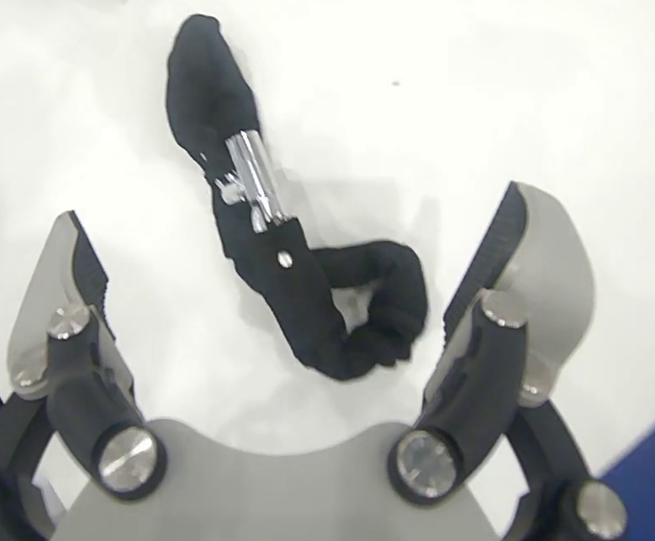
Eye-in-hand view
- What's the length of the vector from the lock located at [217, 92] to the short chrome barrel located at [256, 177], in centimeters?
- 6.0 centimeters
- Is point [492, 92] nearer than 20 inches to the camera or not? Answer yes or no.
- yes
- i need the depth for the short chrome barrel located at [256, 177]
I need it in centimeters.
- 20.2 centimeters
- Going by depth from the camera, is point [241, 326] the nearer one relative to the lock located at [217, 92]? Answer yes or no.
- no
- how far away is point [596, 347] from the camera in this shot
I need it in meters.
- 0.238 meters
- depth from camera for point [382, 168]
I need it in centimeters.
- 24.2 centimeters
